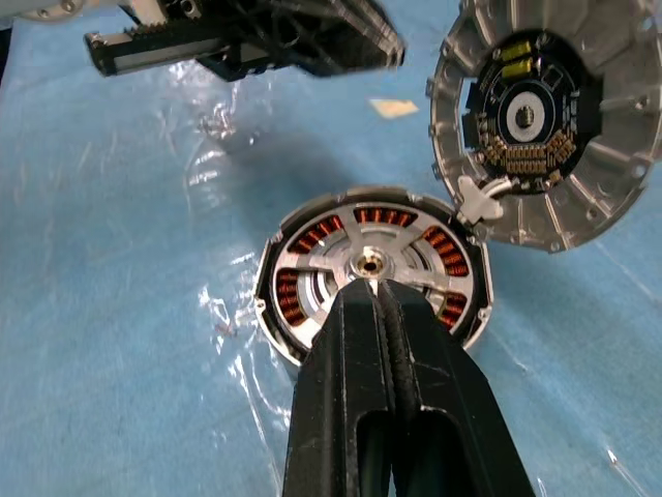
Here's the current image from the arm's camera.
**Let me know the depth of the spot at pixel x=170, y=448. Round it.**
7 in

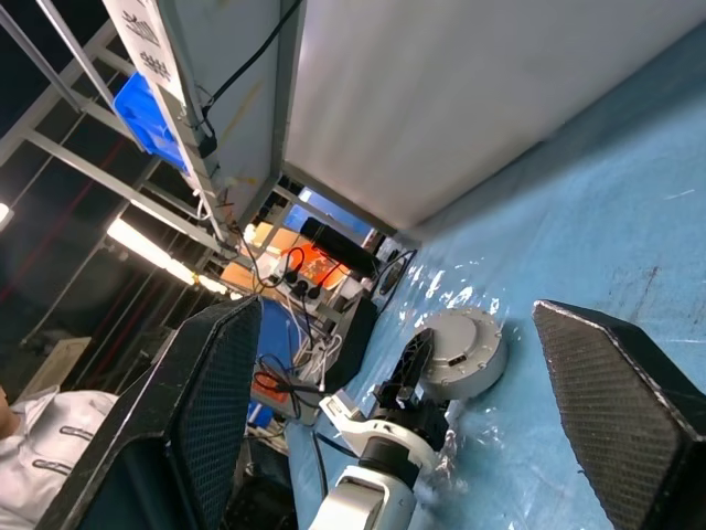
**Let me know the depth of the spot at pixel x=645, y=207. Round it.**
13 in

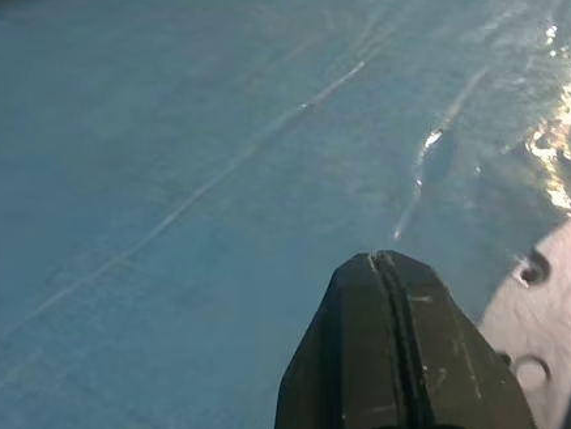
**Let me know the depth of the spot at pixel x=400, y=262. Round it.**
4 in

